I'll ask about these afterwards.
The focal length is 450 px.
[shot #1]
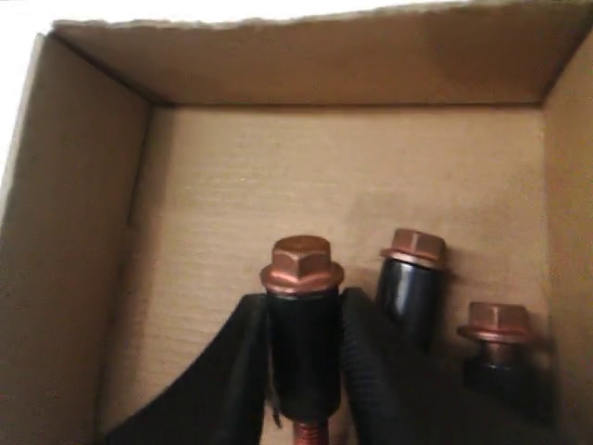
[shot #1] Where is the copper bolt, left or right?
right
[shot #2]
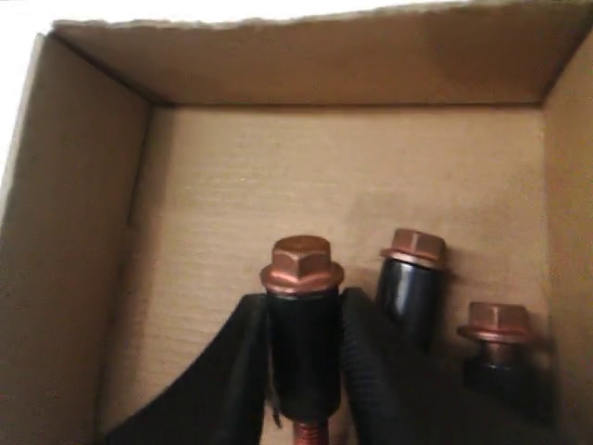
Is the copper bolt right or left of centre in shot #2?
right
